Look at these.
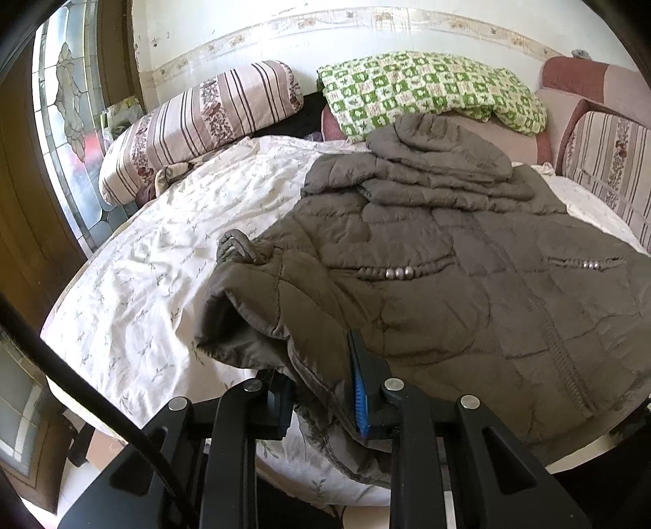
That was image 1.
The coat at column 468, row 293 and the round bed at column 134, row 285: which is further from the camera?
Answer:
The round bed
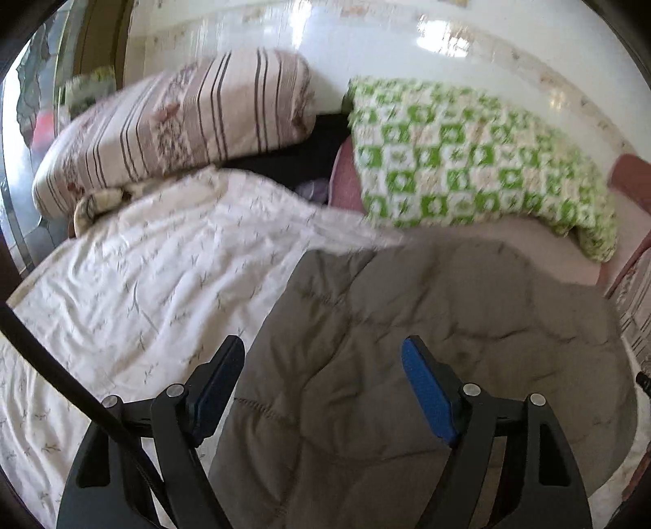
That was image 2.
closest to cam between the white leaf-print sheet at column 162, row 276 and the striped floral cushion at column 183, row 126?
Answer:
The white leaf-print sheet
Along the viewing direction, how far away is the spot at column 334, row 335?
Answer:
7 inches
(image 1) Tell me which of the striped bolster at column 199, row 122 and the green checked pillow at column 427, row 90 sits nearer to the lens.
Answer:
The green checked pillow
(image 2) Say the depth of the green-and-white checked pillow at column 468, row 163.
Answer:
12 inches
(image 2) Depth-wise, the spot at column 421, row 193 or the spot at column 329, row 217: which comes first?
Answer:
The spot at column 421, row 193
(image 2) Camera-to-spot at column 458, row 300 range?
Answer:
7 inches
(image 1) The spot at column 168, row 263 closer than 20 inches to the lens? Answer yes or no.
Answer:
Yes
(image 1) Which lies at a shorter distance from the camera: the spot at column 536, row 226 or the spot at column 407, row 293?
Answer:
The spot at column 407, row 293
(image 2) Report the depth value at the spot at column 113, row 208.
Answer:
14 inches
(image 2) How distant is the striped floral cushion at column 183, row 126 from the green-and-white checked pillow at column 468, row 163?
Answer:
19 inches
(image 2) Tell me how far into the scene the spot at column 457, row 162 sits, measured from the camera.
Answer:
13 inches
